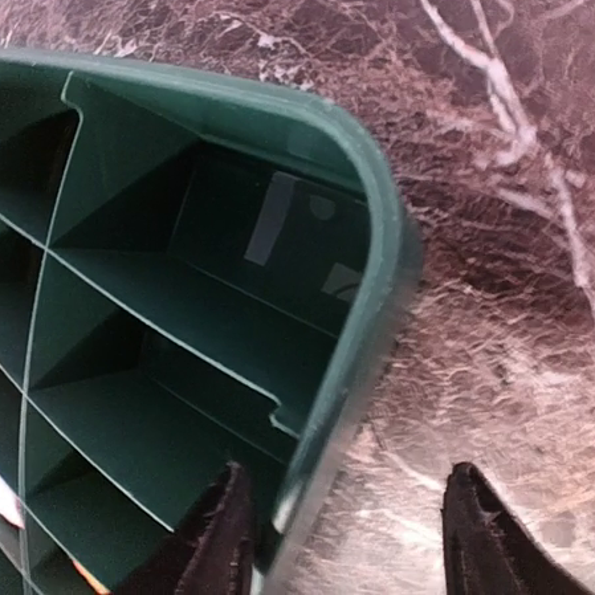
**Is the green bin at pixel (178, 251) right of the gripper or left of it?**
Left.

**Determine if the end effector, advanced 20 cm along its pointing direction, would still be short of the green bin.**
Nope.

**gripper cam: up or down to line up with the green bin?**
Up.

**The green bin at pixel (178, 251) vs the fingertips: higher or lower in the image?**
Higher.

